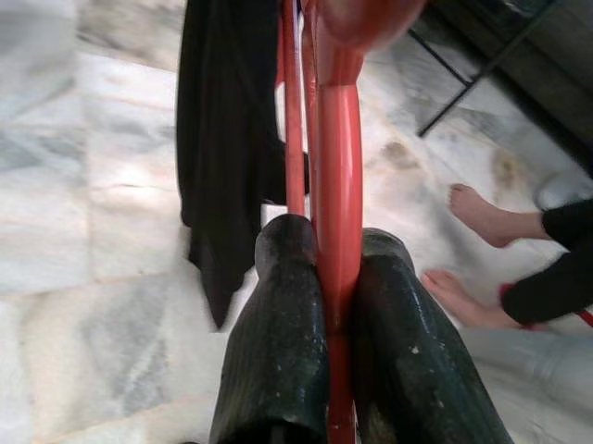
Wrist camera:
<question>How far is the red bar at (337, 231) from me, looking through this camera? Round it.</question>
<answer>around 0.07 m</answer>
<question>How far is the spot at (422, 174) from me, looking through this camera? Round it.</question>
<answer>around 1.12 m</answer>
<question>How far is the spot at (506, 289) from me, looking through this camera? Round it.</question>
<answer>around 0.86 m</answer>
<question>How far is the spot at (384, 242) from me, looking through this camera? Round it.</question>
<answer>around 0.08 m</answer>
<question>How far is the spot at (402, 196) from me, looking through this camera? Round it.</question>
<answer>around 1.06 m</answer>
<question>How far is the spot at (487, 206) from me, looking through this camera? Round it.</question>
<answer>around 0.93 m</answer>
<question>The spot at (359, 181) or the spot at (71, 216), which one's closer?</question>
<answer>the spot at (359, 181)</answer>
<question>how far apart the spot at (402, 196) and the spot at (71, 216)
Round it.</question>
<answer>around 0.82 m</answer>
